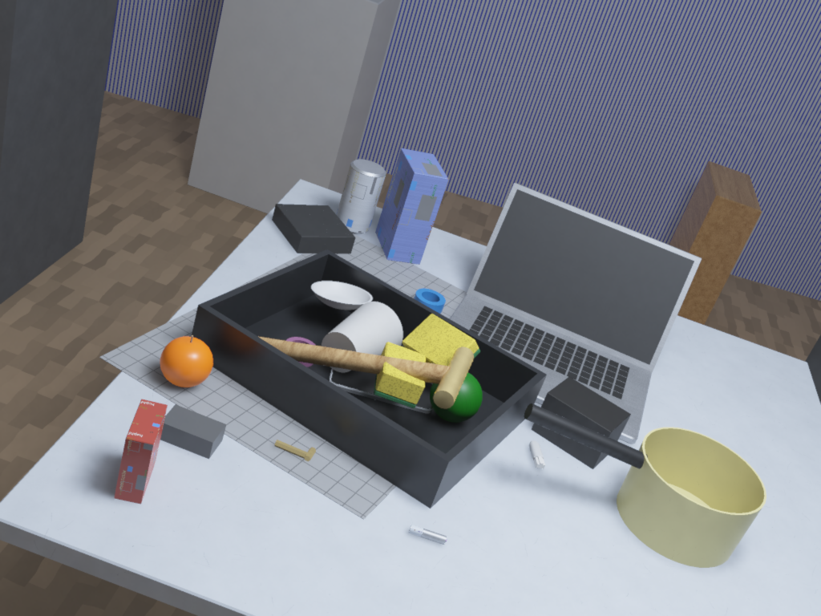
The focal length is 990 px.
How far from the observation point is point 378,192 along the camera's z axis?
1.78 m

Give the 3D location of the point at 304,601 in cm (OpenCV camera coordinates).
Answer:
(-11.0, 30.5, 102.8)

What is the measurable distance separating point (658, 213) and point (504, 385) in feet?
11.02

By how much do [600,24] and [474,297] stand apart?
2847 mm

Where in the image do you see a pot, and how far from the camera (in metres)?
[687,472], 1.389 metres

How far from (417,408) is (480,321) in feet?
1.00

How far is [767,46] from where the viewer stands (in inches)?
165.68

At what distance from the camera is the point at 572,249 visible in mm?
1683

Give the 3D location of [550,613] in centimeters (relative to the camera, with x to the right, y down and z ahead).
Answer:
(15.8, 34.5, 111.8)

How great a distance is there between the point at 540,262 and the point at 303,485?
2.238 feet

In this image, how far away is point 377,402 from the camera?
4.479 feet

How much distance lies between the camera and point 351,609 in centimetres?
103.8

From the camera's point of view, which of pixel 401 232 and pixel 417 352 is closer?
pixel 417 352

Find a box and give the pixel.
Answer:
[585, 414]

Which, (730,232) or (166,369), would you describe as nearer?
(166,369)

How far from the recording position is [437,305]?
1622 mm

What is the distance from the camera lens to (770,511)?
56.11 inches

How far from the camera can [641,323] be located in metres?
1.66

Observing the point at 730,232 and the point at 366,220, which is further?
the point at 730,232
